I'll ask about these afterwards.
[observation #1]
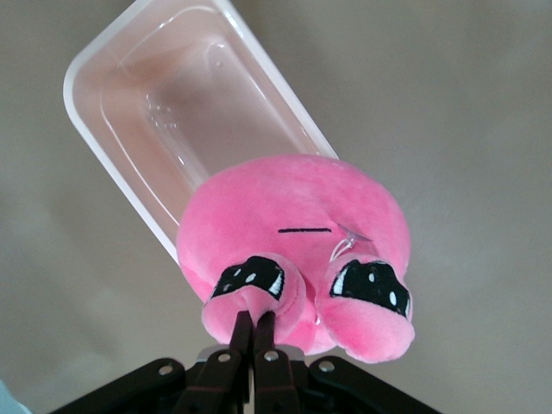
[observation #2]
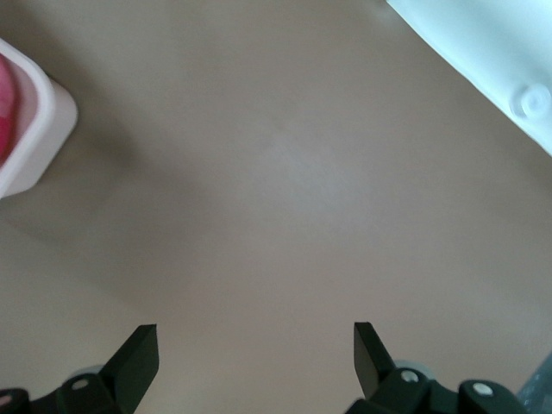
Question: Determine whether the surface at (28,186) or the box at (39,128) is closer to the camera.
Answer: The box at (39,128).

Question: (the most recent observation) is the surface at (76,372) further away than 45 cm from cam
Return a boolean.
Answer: True

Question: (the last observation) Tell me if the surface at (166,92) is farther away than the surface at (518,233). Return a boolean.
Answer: False

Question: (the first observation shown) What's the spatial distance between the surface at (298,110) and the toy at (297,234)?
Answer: 21.2 cm.

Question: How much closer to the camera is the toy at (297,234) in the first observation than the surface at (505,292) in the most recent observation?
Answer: 49.0 cm.

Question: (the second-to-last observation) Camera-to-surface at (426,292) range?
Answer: 53.9 cm.

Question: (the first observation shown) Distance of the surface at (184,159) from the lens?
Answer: 54.0 cm.

